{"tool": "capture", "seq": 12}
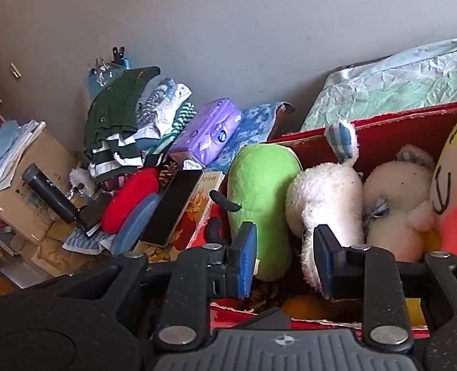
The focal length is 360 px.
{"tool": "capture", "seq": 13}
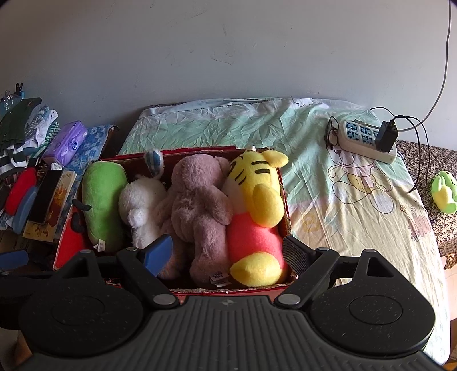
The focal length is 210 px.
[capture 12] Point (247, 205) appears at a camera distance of 32.6 centimeters.
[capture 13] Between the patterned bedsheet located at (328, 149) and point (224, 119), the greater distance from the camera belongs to point (224, 119).
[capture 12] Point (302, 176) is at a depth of 30.4 centimeters.
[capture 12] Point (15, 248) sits 132.8 centimeters from the camera.
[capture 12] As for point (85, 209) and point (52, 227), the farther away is point (52, 227).
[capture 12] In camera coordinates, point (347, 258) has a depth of 10.0 centimeters.
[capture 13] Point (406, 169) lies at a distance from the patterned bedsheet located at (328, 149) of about 24.6 centimeters.
